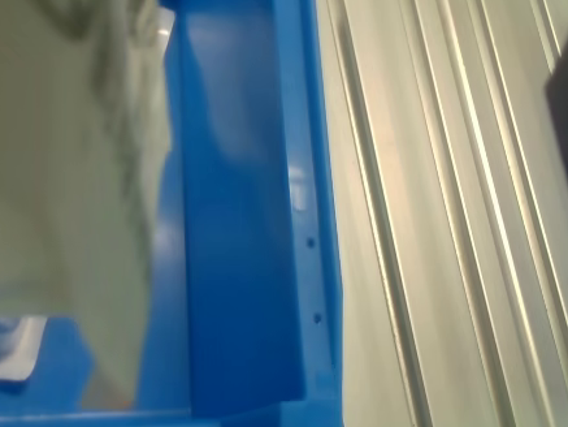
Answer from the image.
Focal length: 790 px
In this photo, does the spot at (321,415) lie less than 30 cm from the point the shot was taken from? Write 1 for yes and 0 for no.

1

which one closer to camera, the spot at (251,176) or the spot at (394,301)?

That would be the spot at (251,176).

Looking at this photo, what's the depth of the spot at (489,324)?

Roughly 36.8 cm.

